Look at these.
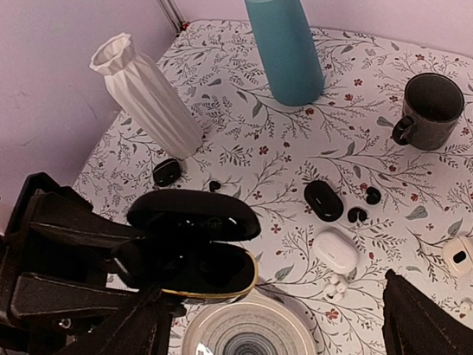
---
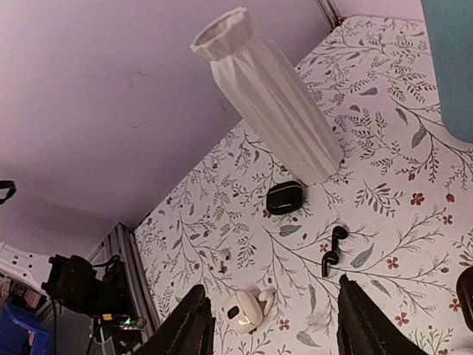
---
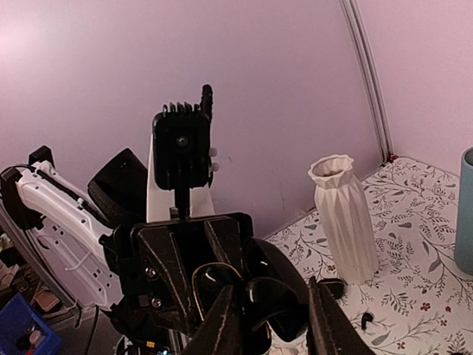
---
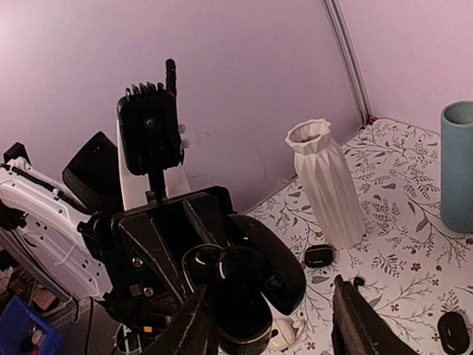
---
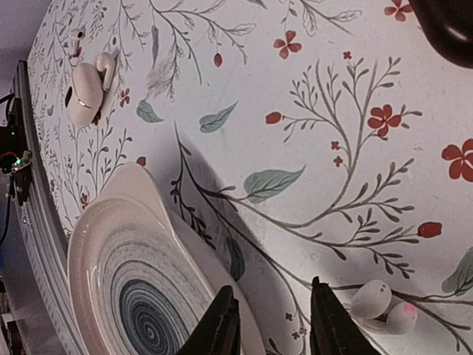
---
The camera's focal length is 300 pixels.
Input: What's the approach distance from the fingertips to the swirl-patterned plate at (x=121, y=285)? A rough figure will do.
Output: 5cm.
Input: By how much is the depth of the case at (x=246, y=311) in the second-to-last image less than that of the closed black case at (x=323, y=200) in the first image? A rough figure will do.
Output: 30cm.
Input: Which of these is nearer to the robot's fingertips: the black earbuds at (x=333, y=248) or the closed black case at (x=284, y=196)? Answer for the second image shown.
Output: The black earbuds.
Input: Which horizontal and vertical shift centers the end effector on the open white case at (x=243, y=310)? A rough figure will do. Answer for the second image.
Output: 3cm left, then 22cm down.
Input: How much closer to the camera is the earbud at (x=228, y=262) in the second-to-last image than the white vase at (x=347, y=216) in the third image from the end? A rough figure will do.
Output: 32cm.
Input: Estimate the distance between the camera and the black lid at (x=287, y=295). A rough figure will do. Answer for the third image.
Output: 10cm.
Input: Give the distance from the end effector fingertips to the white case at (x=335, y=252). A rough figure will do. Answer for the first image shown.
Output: 29cm.
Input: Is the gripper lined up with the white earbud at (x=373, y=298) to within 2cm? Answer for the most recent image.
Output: No.
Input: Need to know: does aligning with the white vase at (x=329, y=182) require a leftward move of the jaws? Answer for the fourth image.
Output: No.
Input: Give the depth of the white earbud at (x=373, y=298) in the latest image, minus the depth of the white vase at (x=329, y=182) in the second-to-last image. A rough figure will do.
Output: -33cm.
